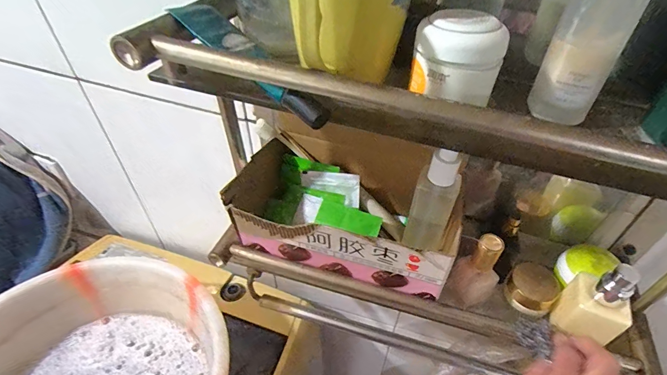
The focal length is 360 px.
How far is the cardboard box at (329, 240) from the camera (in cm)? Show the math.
Edge pixels: (225, 185), (457, 251)
Actual span ≈ 27.1 cm
Span in the image = sqrt((457 - 225)^2 + (251 - 185)^2) = 241 px
Depth = focal length * actual span / span in the image = 360 * 27.1 / 241 = 40.5 cm
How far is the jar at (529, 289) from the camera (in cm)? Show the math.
Edge pixels: (508, 277), (556, 301)
Actual span ≈ 6.1 cm
Span in the image = sqrt((556 - 508)^2 + (301 - 277)^2) = 54 px
Depth = focal length * actual span / span in the image = 360 * 6.1 / 54 = 40.7 cm
